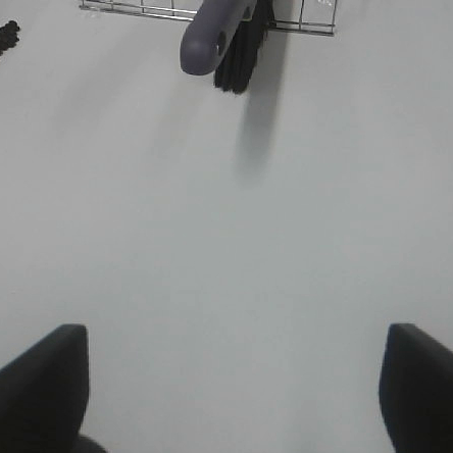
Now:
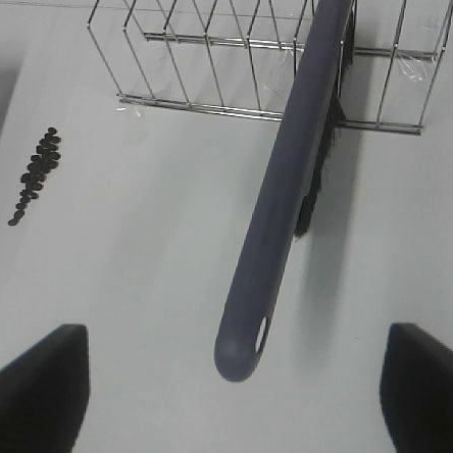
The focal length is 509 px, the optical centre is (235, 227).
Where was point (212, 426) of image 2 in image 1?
[159, 221]
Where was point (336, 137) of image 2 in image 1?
[268, 35]
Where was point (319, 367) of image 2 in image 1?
[258, 177]
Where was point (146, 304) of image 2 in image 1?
[96, 137]
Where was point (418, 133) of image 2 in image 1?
[332, 33]
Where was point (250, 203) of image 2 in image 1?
hidden
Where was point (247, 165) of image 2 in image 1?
hidden
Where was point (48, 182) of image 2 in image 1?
[4, 56]
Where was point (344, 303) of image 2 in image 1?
[278, 135]
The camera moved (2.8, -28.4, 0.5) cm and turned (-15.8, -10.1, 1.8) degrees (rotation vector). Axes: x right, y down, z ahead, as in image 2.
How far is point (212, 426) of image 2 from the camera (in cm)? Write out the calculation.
Match in image 1: (159, 221)
Lens distortion: small
Without the rotation = (159, 221) rotated by (15.8, 10.1, -1.8) degrees = (246, 78)
Parallax in y = 78 - 426 = -348 px
Pixels from centre = 78 - 227 = -149 px
Depth = (focal length · move down - pixels from centre · move ahead) / parallax = (509 · (-28.4) - (-149) · 0.5) / (-348) = (-14455.6 - (-74.5)) / (-348) = -14381.1 / (-348) = 41.3 cm
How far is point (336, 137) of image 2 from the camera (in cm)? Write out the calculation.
Match in image 1: (268, 35)
Lens distortion: small
Without the rotation = (268, 35) rotated by (15.8, 10.1, -1.8) degrees = (364, -162)
Parallax in y = -162 - 137 = -299 px
Pixels from centre = -162 - 227 = -389 px
Depth = (focal length · move down - pixels from centre · move ahead) / parallax = (509 · (-28.4) - (-389) · 0.5) / (-299) = (-14455.6 - (-194.5)) / (-299) = -14261.1 / (-299) = 47.7 cm
